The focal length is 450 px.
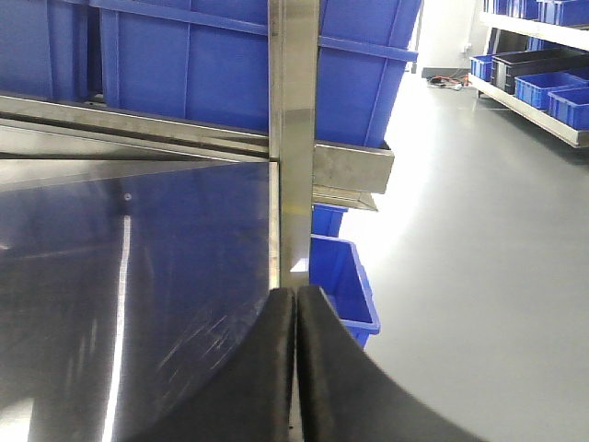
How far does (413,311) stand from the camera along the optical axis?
156.4cm

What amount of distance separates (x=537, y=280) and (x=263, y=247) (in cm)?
162.9

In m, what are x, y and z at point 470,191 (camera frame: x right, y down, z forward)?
(0.952, -0.075, 2.479)

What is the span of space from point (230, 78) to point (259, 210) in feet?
0.888

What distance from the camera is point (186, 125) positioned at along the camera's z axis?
0.675m

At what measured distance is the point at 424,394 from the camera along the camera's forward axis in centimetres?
124.7

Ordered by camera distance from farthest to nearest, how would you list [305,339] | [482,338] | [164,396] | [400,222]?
[400,222], [482,338], [164,396], [305,339]

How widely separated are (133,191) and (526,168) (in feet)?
9.045

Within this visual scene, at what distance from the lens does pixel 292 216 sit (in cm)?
69.1

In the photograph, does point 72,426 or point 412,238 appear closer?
point 72,426

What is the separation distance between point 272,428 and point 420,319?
1569mm

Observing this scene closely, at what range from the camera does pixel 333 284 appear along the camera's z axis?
52.69 inches

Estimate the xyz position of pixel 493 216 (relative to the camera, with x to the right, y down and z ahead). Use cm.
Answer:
(96.0, 5.3, 221.5)

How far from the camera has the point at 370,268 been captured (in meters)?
1.799

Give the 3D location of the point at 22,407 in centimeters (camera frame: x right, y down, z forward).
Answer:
(-16.0, 11.9, 27.0)

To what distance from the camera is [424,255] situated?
1889 millimetres

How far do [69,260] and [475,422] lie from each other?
1.127 metres

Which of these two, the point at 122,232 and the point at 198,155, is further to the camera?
the point at 198,155

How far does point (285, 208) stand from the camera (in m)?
0.673

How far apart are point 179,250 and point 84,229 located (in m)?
0.109

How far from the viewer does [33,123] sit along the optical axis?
65.6 centimetres

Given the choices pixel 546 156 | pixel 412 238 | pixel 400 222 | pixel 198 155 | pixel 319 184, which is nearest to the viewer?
pixel 198 155

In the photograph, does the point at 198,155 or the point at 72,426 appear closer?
the point at 72,426
